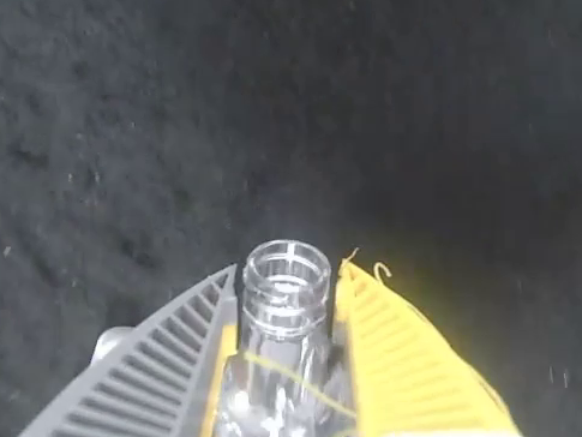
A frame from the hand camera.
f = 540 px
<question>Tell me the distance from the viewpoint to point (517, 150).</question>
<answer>Its depth is about 149 mm.</answer>
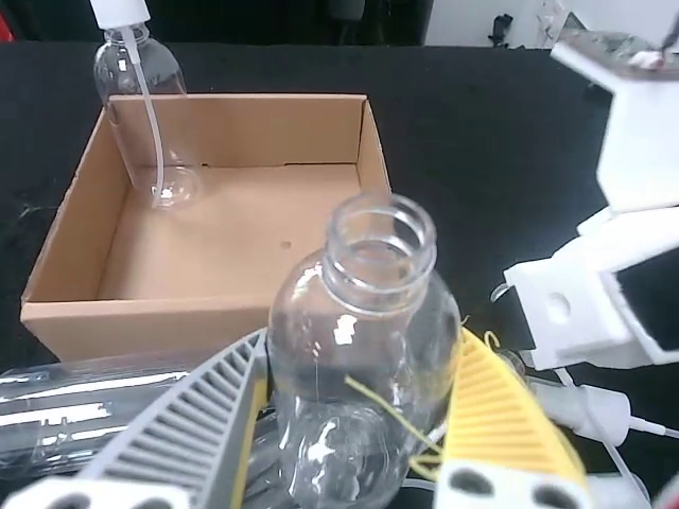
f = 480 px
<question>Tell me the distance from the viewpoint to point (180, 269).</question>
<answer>Its depth is about 275 mm.</answer>
